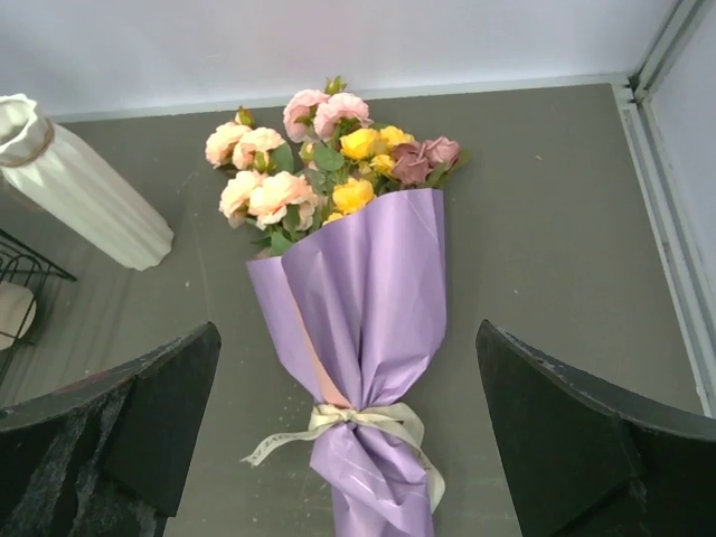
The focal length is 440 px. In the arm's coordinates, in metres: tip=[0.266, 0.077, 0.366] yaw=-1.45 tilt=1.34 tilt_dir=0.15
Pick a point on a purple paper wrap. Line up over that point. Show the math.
Purple paper wrap: pixel (369, 303)
Where the gripper would land: (391, 433)
Gap right in the picture ≈ -0.014 m
Gap up in the picture ≈ 0.115 m
Picture right, in the arm's axes = (cos(yaw), sin(yaw)) = (cos(-1.45), sin(-1.45)) = (0.121, -0.993)
Picture up, in the arm's axes = (-sin(yaw), cos(yaw)) = (0.993, 0.121)
Move = gap right · picture right + gap up · picture up = -0.014 · (0.121, -0.993) + 0.115 · (0.993, 0.121) = (0.113, 0.028) m
New position = tip + move = (0.266, 0.077) + (0.113, 0.028) = (0.379, 0.105) m
Distance to move = √(0.113² + 0.028²) = 0.116 m
Lined up before the move (within 0.02 m)? 0.116 ≥ 0.02, so no
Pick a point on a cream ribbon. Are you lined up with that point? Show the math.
Cream ribbon: pixel (369, 423)
Where the gripper would land: (391, 433)
Gap right in the picture ≈ -0.019 m
Gap up in the picture ≈ 0.009 m
Picture right, in the arm's axes = (cos(yaw), sin(yaw)) = (cos(-1.45), sin(-1.45)) = (0.121, -0.993)
Picture up, in the arm's axes = (-sin(yaw), cos(yaw)) = (0.993, 0.121)
Move = gap right · picture right + gap up · picture up = -0.019 · (0.121, -0.993) + 0.009 · (0.993, 0.121) = (0.007, 0.020) m
New position = tip + move = (0.266, 0.077) + (0.007, 0.020) = (0.273, 0.097) m
Distance to move = √(0.007² + 0.020²) = 0.021 m
Lined up (within 0.02 m)? 0.021 ≥ 0.02, so no
